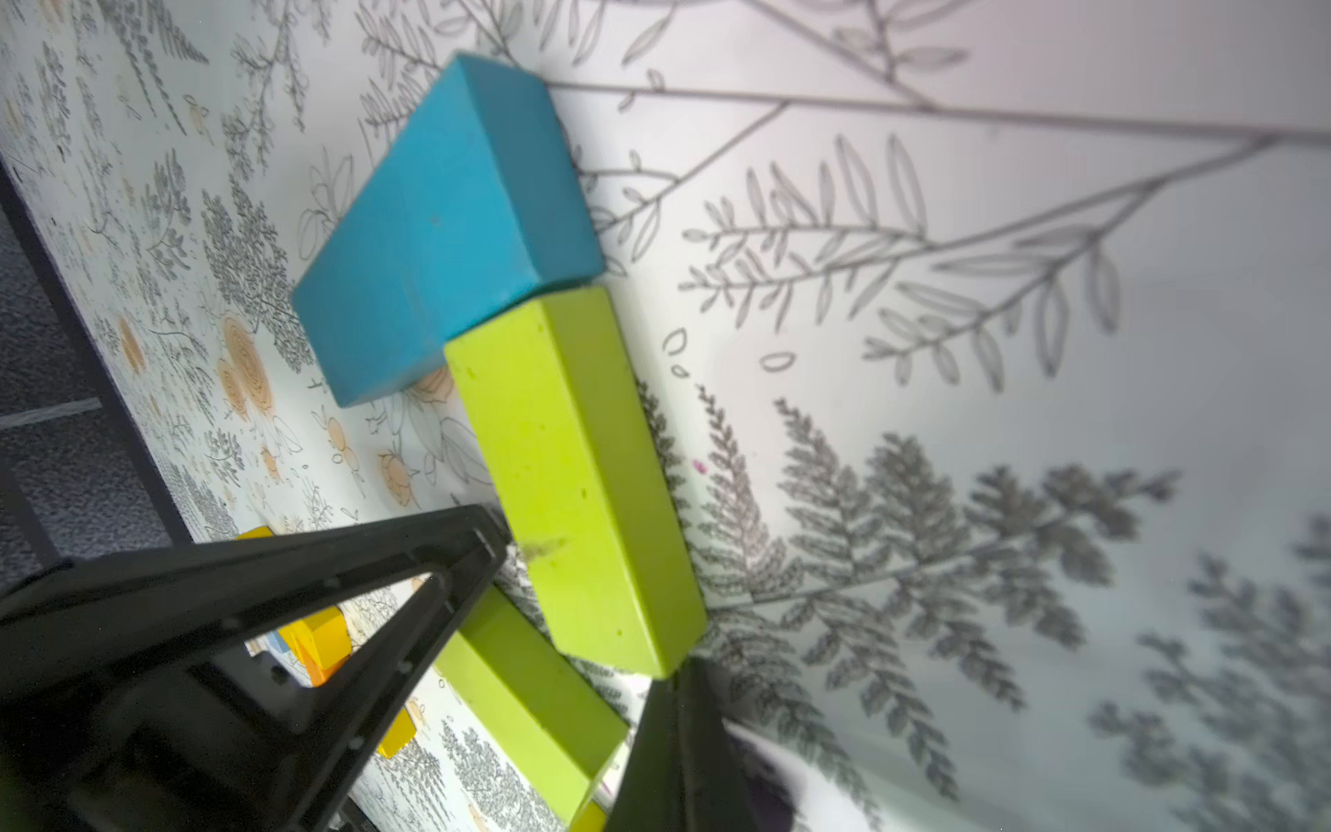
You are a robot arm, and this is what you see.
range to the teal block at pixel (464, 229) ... 6.8 centimetres
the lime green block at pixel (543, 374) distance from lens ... 6.8 centimetres
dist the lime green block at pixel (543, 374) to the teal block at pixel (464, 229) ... 2.3 centimetres
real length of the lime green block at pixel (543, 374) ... 5.8 centimetres
